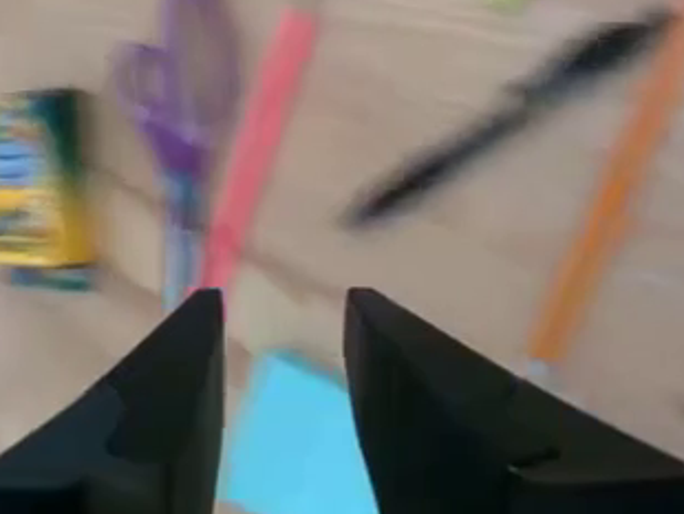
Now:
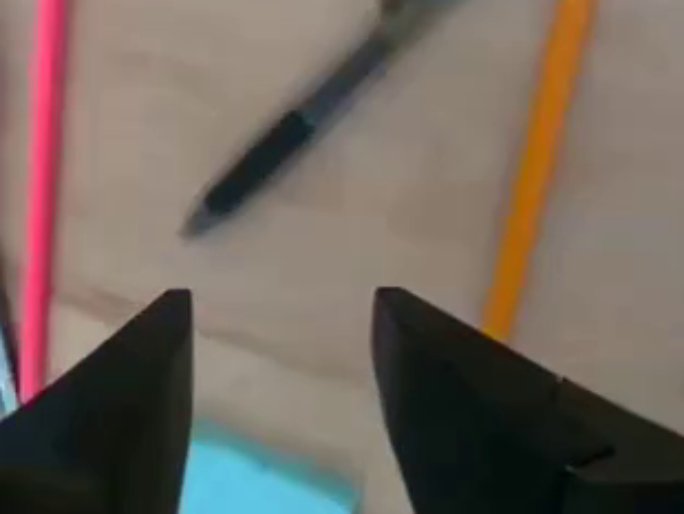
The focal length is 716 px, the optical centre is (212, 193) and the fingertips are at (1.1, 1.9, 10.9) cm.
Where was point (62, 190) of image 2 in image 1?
[271, 179]
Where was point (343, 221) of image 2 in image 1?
[457, 240]
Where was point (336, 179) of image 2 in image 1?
[459, 210]
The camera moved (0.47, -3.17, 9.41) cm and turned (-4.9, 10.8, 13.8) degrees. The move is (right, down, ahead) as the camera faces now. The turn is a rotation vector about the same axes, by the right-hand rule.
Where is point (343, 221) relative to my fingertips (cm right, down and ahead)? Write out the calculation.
Match in image 1: (457, 240)
Lens distortion: small
Corrected for the turn = (457, 240) rotated by (4.9, -10.8, -13.8) degrees = (312, 137)
Disparity in y = 137 - 221 = -84 px
Pixels from centre = 137 - 193 = -56 px
Depth = (focal length * move down - pixels from centre * move ahead) / disparity = (716 * (-3.17) - (-56) * 9.41) / (-84) = (-2269.72 - (-526.96)) / (-84) = -1742.76 / (-84) = 20.7 cm
Right of the camera = (x - centre x) * depth / focal length = (343 - 212) * 20.7 / 716 = 3.8 cm
Down from the camera = (y - centre y) * depth / focal length = (221 - 193) * 20.7 / 716 = 0.8 cm
From the fingertips = (right, down, depth) - fingertips = (3.8, 0.8, 20.7) - (1.1, 1.9, 10.9) = (2.7, -1.1, 9.8) cm
If I closed now, would that point be between the fingertips? no
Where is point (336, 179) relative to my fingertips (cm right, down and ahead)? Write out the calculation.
Match in image 1: (459, 210)
Lens distortion: small
Corrected for the turn = (459, 210) rotated by (4.9, -10.8, -13.8) degrees = (307, 108)
Disparity in y = 108 - 179 = -71 px
Pixels from centre = 108 - 193 = -85 px
Depth = (focal length * move down - pixels from centre * move ahead) / disparity = (716 * (-3.17) - (-85) * 9.41) / (-71) = (-2269.72 - (-799.85)) / (-71) = -1469.87 / (-71) = 20.7 cm
Right of the camera = (x - centre x) * depth / focal length = (336 - 212) * 20.7 / 716 = 3.6 cm
Down from the camera = (y - centre y) * depth / focal length = (179 - 193) * 20.7 / 716 = -0.4 cm
From the fingertips = (right, down, depth) - fingertips = (3.6, -0.4, 20.7) - (1.1, 1.9, 10.9) = (2.5, -2.3, 9.8) cm
If I closed now, would that point be between the fingertips? no
